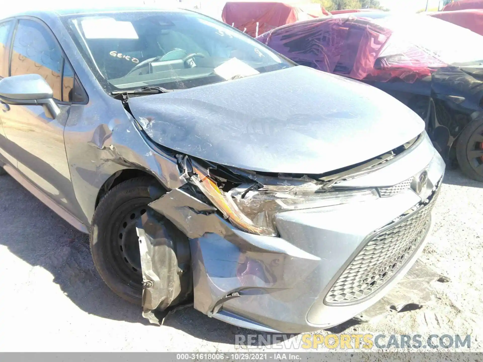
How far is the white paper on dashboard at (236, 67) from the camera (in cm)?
267.8
